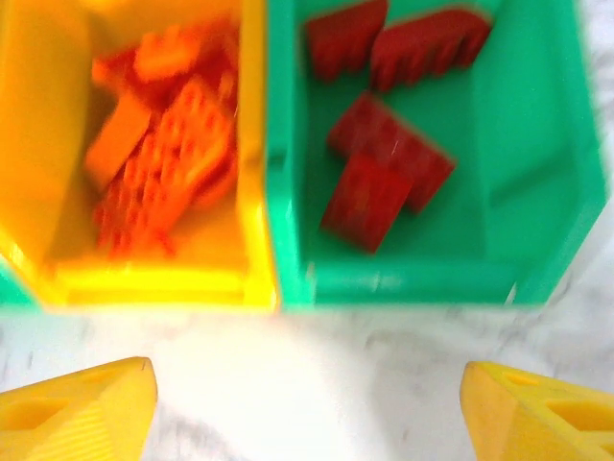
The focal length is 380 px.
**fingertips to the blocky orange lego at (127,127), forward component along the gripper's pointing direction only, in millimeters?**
About 119 millimeters

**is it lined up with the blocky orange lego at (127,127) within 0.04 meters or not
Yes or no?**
No

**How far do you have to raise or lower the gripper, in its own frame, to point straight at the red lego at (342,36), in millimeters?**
Up: 84 millimeters

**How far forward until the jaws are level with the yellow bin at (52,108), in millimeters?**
About 121 millimeters

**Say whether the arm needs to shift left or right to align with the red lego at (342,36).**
Right

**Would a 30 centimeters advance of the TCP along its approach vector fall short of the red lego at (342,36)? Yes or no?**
No

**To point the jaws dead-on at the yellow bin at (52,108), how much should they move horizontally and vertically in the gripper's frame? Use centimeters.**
Left: 13 centimeters, up: 5 centimeters

